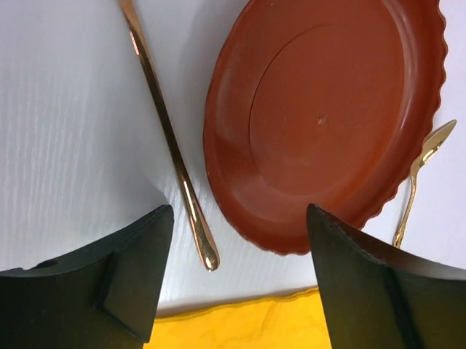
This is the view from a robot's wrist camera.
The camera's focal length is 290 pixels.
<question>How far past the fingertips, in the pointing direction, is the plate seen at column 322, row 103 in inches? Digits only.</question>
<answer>2.3</answer>
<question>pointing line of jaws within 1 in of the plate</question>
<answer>No.</answer>
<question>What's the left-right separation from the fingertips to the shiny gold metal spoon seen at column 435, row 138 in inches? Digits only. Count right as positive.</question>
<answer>6.5</answer>
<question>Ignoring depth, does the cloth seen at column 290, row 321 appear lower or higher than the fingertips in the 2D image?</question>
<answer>Lower.</answer>
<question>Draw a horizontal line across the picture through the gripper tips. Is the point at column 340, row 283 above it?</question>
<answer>No.</answer>
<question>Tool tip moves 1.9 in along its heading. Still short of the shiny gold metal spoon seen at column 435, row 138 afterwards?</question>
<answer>Yes.</answer>
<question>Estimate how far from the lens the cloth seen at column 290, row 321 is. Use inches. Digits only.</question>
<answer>9.4</answer>
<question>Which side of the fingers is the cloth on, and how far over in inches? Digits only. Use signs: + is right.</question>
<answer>1.8</answer>
